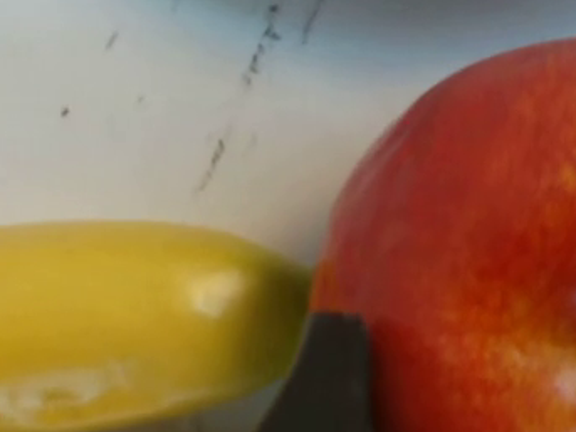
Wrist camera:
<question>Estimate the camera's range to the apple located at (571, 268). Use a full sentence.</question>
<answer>The apple located at (571, 268) is at a depth of 10.3 centimetres.</answer>
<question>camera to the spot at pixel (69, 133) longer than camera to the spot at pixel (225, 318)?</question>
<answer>Yes.</answer>
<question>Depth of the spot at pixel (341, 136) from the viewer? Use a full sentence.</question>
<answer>Looking through the camera, the spot at pixel (341, 136) is about 18.3 centimetres away.</answer>
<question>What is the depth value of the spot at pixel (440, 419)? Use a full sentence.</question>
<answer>From the viewpoint of this photo, the spot at pixel (440, 419) is 10.0 centimetres away.</answer>
